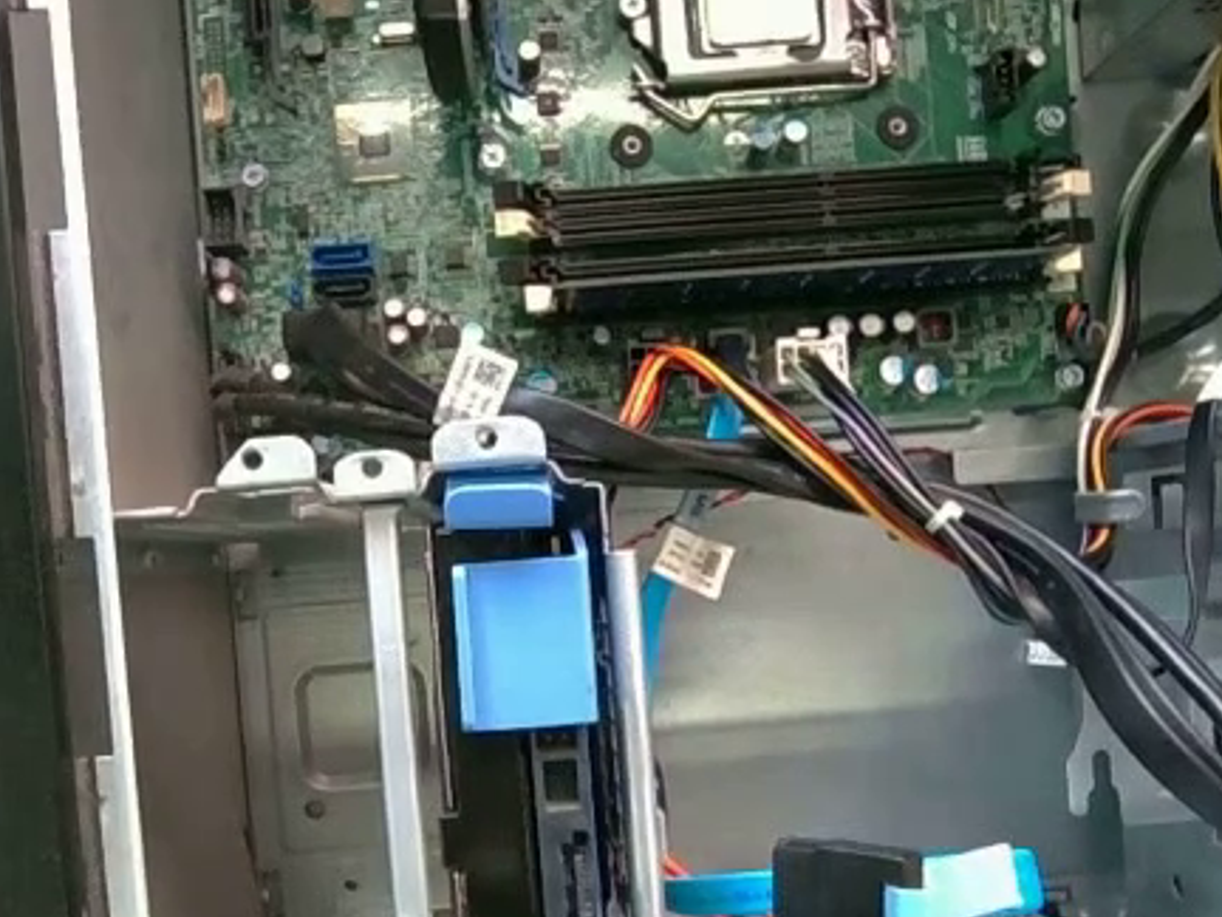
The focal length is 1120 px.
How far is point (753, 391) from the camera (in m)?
0.265
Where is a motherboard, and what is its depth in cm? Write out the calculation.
Location: (569, 134)
Opposite edges: (199, 158), (1073, 158)
Size in the image = 1073 − 199 = 874 px
Actual size ≈ 24.0 cm
Distance = focal length × actual size ÷ size in the image = 1120 × 24.0 ÷ 874 = 30.8 cm
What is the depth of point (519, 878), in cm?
17.9
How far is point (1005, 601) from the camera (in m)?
0.258
